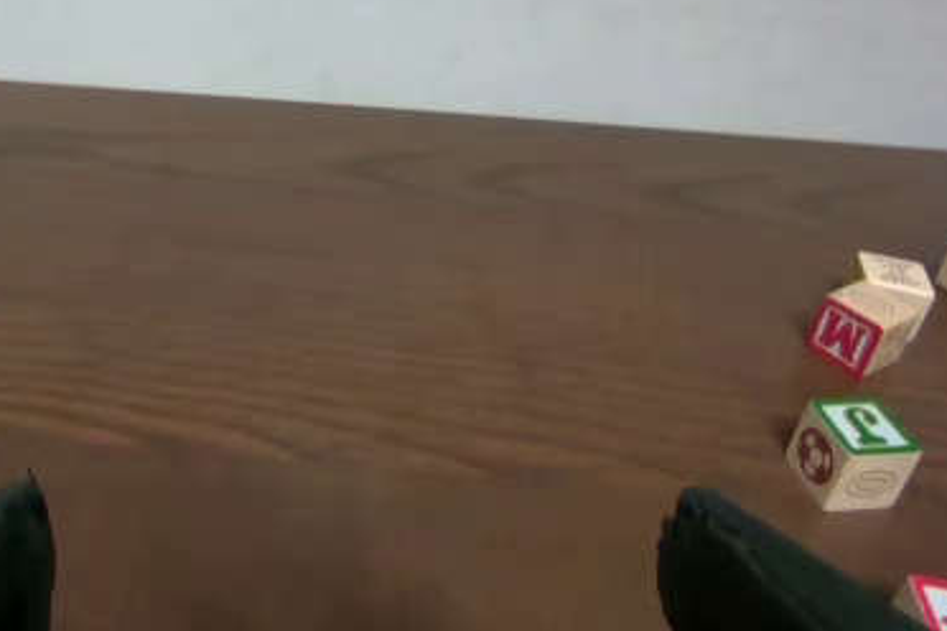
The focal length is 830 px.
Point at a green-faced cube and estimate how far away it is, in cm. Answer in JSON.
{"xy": [856, 454], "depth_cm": 29.4}
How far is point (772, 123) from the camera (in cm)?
59.7
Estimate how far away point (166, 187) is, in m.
0.494
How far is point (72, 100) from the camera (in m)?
0.599
